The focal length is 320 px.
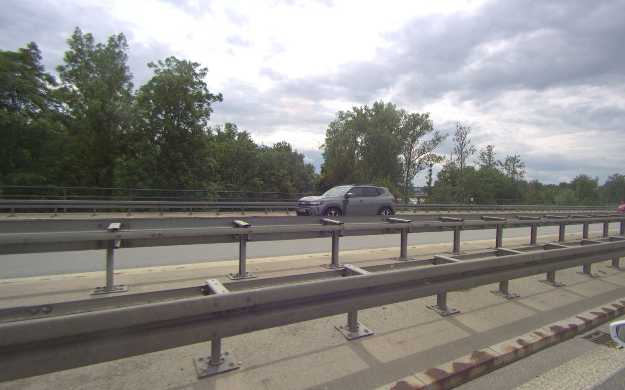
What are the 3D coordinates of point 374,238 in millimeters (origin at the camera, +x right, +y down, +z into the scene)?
(1460, 965, 7859)

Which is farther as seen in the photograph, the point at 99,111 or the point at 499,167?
the point at 499,167

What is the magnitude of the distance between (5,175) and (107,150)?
262 inches

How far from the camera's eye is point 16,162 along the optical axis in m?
20.6

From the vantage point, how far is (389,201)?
13.3 meters

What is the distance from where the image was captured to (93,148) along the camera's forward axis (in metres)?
25.0

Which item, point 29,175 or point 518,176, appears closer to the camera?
point 29,175

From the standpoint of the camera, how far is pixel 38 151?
21132 millimetres

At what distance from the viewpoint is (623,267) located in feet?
20.6

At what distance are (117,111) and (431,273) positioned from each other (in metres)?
26.7

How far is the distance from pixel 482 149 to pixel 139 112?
75.3m

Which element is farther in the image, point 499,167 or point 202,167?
point 499,167

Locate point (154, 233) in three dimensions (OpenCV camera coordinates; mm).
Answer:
(-1631, 358, 3262)

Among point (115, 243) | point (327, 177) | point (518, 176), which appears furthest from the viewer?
point (518, 176)

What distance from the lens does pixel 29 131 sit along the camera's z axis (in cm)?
2006

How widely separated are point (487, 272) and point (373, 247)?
2.78 m

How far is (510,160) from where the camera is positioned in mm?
68623

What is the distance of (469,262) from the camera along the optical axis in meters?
3.50

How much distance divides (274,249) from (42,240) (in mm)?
3469

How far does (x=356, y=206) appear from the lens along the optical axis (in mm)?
12585

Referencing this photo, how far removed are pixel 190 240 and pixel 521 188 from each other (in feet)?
257

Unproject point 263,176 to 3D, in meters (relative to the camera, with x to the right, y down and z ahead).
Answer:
(-6.15, -2.32, 38.01)

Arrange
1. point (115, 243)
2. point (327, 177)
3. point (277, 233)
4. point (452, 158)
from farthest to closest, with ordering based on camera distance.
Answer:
1. point (452, 158)
2. point (327, 177)
3. point (277, 233)
4. point (115, 243)
